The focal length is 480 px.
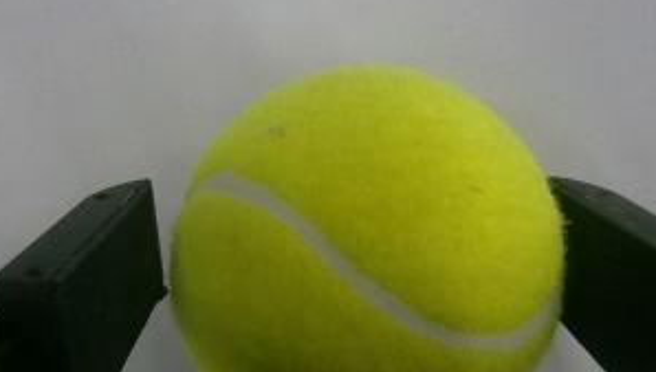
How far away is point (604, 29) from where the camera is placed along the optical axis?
0.119 meters

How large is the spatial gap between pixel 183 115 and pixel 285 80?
0.090 feet

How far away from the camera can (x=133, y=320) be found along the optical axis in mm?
83

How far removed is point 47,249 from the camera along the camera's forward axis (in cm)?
6.9

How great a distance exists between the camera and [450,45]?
0.394 feet

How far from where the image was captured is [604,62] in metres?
0.119

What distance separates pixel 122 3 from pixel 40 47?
0.081 ft

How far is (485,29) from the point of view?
120 millimetres

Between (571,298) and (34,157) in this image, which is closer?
(571,298)

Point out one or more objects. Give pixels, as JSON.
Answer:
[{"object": "yellow tennis ball", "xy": [364, 271]}]

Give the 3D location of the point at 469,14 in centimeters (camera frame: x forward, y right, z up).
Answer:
(12.0, 3.4, 4.2)

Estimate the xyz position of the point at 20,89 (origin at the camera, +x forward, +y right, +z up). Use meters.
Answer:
(0.124, -0.081, 0.025)

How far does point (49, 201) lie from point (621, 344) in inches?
5.19

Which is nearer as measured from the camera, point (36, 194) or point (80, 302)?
point (80, 302)

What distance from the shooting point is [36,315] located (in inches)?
2.44

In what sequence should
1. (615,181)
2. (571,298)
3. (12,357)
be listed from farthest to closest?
1. (615,181)
2. (571,298)
3. (12,357)

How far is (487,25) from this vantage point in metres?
0.120

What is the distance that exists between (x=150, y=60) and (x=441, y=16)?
0.241ft
